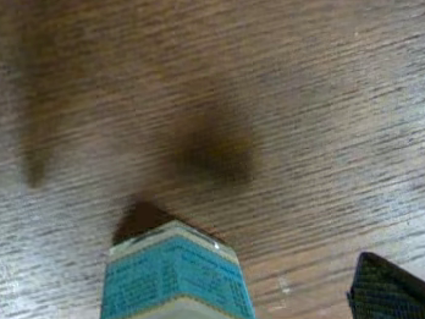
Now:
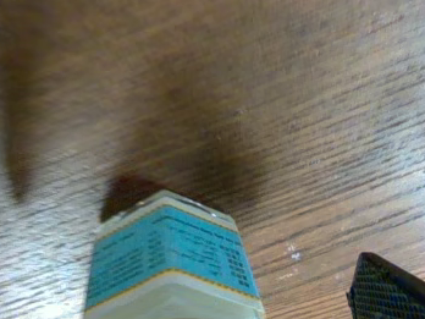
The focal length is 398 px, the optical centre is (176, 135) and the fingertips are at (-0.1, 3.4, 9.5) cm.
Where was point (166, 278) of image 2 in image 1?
[180, 303]
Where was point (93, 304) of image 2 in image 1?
out of view
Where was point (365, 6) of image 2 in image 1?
[370, 75]
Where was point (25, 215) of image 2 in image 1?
[42, 233]
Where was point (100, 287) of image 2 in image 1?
[115, 308]
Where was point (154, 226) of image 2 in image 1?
[167, 254]
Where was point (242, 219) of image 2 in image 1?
[242, 252]
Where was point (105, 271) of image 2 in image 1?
[120, 293]
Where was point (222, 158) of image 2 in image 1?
[231, 196]
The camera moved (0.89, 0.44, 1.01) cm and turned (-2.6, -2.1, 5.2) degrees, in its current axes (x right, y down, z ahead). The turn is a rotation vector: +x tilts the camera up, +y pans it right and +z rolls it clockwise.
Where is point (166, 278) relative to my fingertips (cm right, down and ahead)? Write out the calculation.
Same point in image 1: (180, 303)
Lens distortion: small
With the camera's turn undone = (180, 303) rotated by (2.6, 2.1, -5.2) degrees = (209, 281)
Shift in x = 209 − 166 = 43 px
Pixels from centre = 209 − 176 = 33 px
Depth = (focal length × move right − pixels from centre × move ahead) / shift = (398 × 0.89 − 33 × 1.01) / 43 = (354.22 − 33.33) / 43 = 320.89 / 43 = 7.5 cm
Right of the camera = (x − centre x) × depth / focal length = (166 − 176) × 7.5 / 398 = -0.2 cm
Down from the camera = (y − centre y) × depth / focal length = (278 − 135) × 7.5 / 398 = 2.7 cm
Offset = (right, down, depth) − fingertips = (-0.2, 2.7, 7.5) − (-0.1, 3.4, 9.5) = (-0.1, -0.7, -2.0) cm
If I closed now, would that point be between the fingertips? maybe
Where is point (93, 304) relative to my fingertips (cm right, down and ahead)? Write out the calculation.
Same point in image 1: out of view, so can't triangulate
Depth by eye ≈ 8.1 cm
Right of the camera = (x − centre x) × depth / focal length = (93 − 176) × 8.1 / 398 = -1.7 cm
Down from the camera = (y − centre y) × depth / focal length = (304 − 135) × 8.1 / 398 = 3.4 cm
Offset = (right, down, depth) − fingertips = (-1.7, 3.4, 8.1) − (-0.1, 3.4, 9.5) = (-1.6, 0.0, -1.4) cm
If I closed now, would that point be between the fingertips? yes
